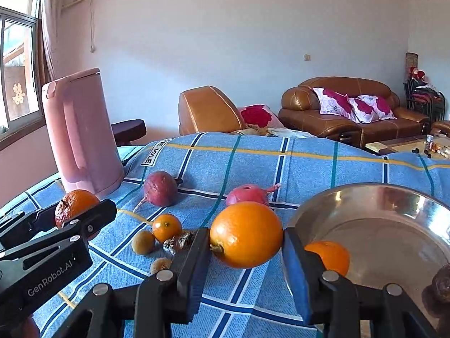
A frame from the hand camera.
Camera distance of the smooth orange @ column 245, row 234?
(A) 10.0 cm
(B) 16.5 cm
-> A
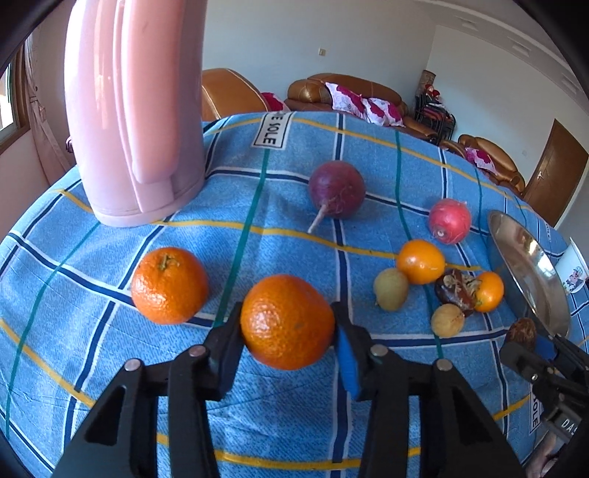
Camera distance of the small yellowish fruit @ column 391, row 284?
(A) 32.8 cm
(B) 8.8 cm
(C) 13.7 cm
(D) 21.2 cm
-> C
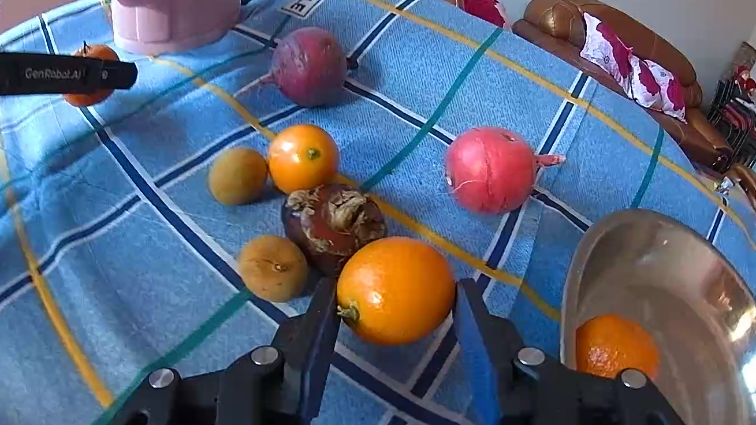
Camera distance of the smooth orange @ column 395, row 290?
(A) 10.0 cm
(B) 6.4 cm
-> A
